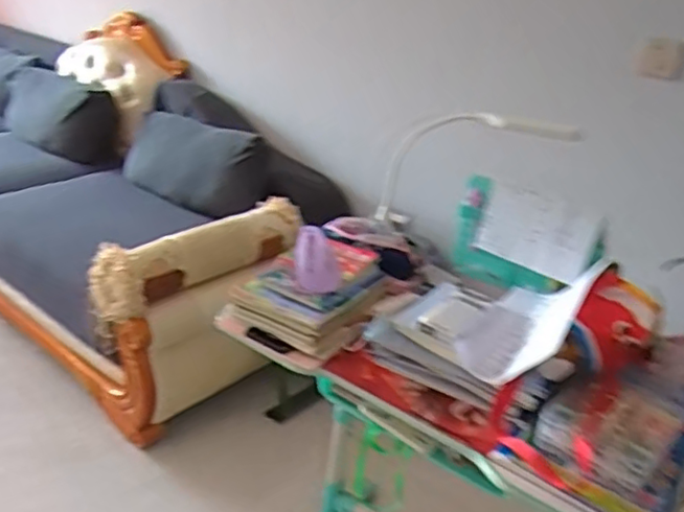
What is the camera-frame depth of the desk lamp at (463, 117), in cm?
128.2
